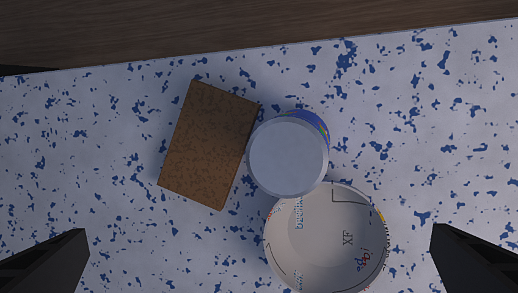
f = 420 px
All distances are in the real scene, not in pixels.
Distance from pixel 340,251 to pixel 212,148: 18 centimeters
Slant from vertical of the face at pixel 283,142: 90 deg
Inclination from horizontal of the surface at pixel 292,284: 84 deg
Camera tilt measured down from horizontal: 77 deg
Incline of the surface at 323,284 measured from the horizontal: 61 deg
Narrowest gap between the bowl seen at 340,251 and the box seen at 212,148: 5 centimeters
